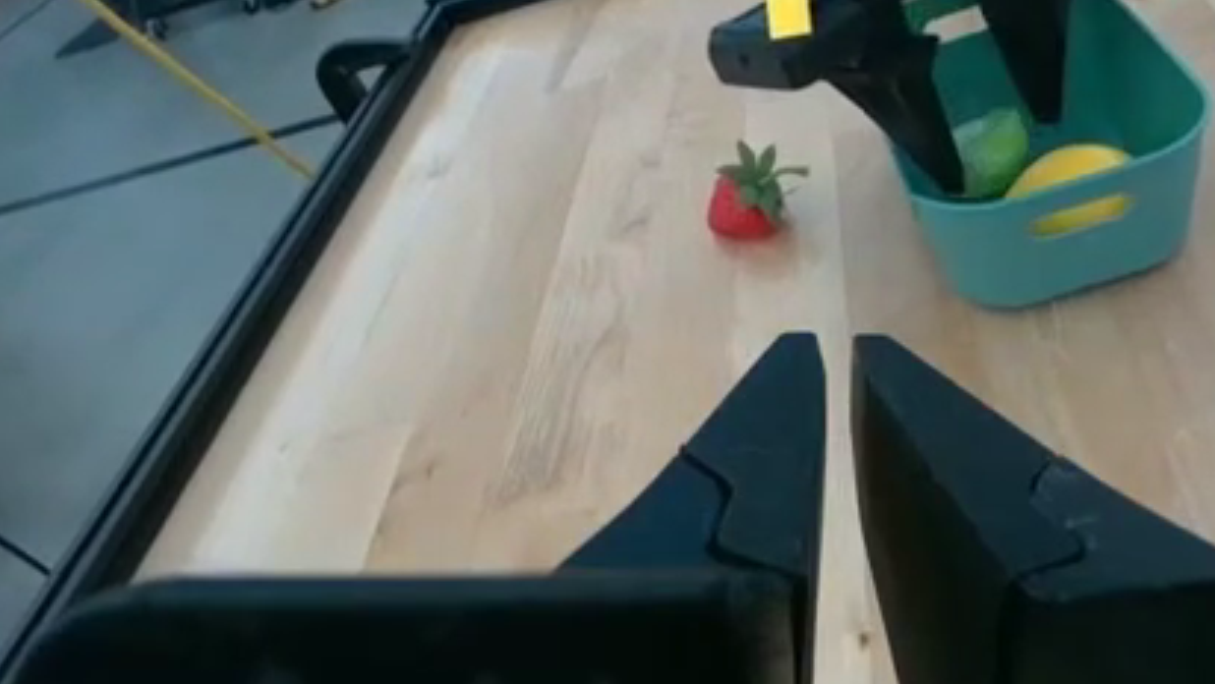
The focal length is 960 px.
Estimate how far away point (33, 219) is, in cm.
291.0
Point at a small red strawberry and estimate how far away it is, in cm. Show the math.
Position in the image: (750, 196)
Edges: (730, 237), (773, 150)
Size in the image = sqrt((773 - 730)^2 + (237 - 150)^2) = 97 px
Real size ≈ 4.2 cm
Depth = focal length * real size / size in the image = 960 * 4.2 / 97 = 41.6 cm
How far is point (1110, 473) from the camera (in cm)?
28.2
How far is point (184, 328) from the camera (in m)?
2.115
